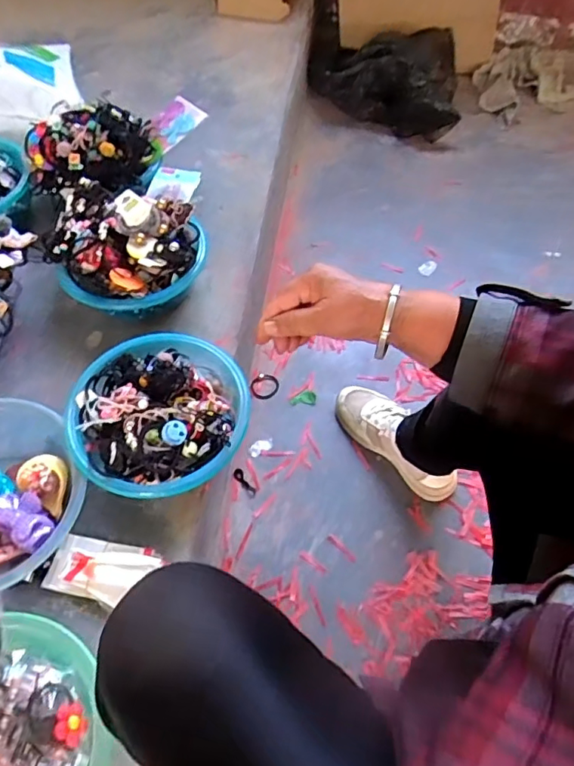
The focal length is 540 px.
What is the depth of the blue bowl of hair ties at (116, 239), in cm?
81.9
